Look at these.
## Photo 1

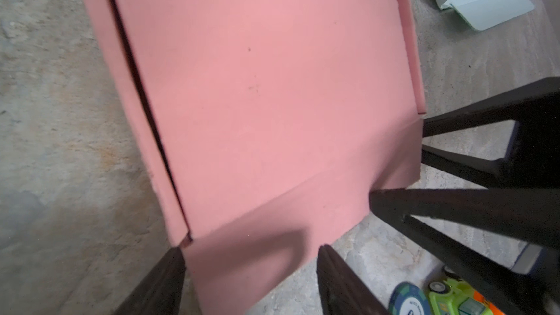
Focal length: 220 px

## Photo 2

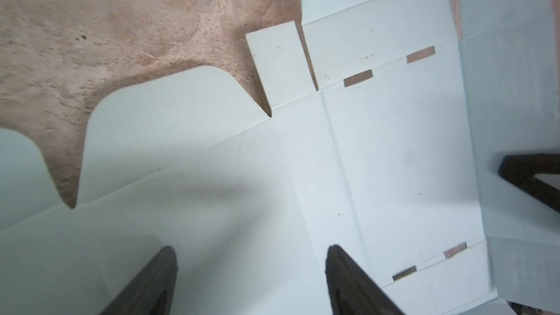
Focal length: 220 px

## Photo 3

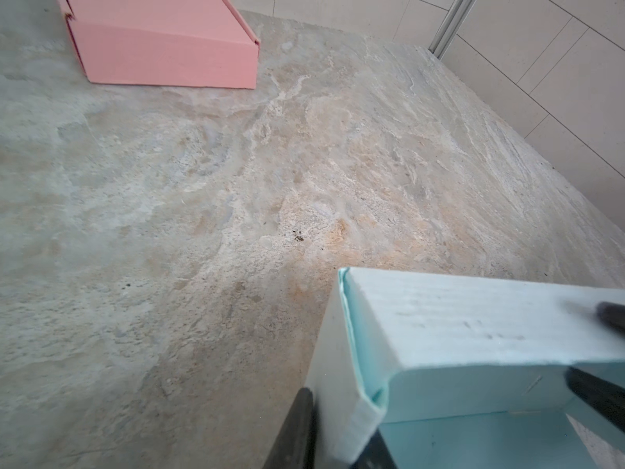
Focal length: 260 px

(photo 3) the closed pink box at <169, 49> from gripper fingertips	29 cm
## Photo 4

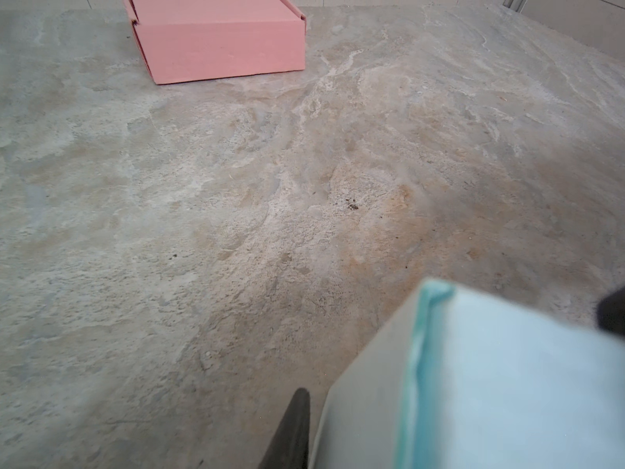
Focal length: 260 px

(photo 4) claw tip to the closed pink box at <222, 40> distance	29 cm
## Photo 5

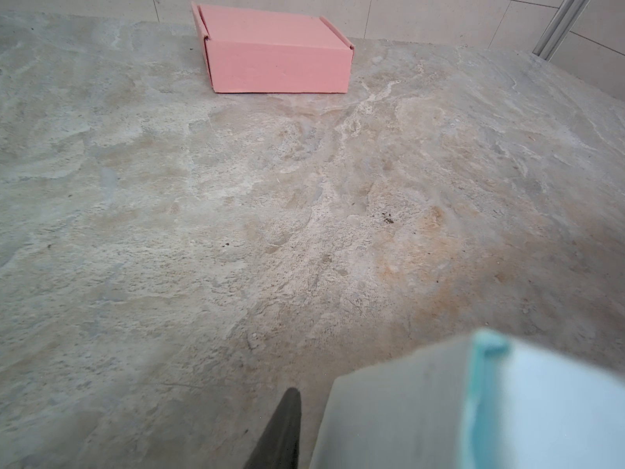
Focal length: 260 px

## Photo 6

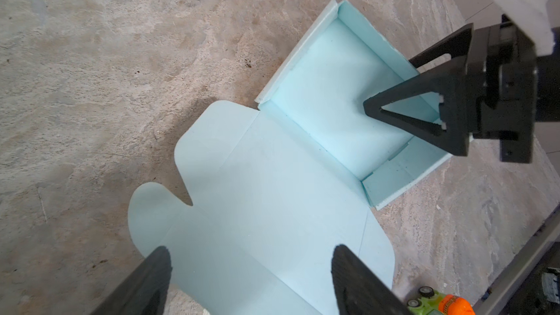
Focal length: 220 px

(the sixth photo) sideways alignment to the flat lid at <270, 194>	right 2 cm
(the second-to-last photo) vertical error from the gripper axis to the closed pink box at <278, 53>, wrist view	up 13 cm
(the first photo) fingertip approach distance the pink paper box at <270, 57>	3 cm
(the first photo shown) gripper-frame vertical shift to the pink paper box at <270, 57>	up 7 cm
